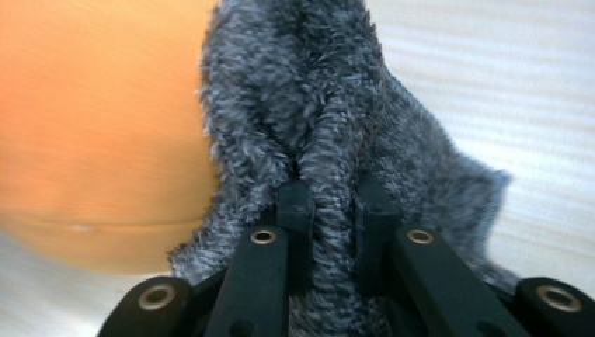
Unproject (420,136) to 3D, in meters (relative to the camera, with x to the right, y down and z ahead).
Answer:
(0.051, -0.013, 0.126)

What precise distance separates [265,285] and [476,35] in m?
0.202

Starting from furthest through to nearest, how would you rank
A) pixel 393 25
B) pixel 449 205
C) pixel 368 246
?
pixel 393 25, pixel 449 205, pixel 368 246

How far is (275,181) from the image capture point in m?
0.089

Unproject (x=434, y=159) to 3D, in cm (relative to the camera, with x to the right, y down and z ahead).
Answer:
(5.8, -0.4, 12.8)

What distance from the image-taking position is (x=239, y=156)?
92 millimetres

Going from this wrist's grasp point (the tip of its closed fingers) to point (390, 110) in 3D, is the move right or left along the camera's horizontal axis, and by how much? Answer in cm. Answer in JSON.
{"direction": "right", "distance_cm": 2.8}

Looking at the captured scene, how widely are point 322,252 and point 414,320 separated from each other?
0.087 feet

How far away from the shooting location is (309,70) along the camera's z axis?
94 mm

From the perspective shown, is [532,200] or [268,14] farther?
[532,200]

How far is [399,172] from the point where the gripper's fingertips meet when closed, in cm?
3.0

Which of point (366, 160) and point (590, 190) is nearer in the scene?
point (366, 160)

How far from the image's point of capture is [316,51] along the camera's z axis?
3.71 inches

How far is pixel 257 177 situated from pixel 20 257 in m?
0.170

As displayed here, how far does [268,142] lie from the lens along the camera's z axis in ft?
0.301

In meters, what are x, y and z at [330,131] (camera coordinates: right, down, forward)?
(0.010, -0.011, 0.089)

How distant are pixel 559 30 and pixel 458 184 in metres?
0.129

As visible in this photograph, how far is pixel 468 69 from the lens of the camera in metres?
0.177

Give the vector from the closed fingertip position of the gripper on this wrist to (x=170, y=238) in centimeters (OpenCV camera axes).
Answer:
(-7.7, 3.1, 5.3)

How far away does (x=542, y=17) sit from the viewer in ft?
0.602

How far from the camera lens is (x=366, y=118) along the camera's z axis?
3.68 inches

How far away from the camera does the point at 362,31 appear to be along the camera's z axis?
95mm

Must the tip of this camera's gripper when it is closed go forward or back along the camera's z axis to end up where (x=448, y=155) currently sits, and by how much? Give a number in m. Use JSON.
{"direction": "forward", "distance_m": 0.027}

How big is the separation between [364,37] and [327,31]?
0.012m

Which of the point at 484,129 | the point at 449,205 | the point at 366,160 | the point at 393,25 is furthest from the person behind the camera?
the point at 393,25

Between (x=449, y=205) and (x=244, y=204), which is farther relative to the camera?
(x=449, y=205)

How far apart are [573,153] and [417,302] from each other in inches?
5.89
